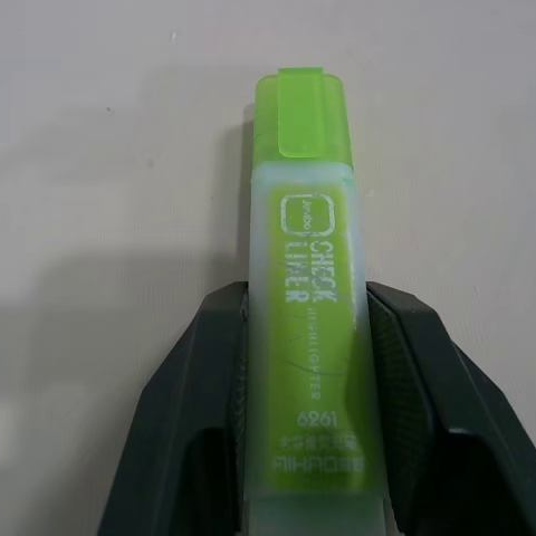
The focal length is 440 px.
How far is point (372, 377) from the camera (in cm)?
7.9
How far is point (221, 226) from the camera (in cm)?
10.8
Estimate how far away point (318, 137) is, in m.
0.11
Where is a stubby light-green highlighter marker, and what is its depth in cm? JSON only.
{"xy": [314, 440], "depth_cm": 7.4}
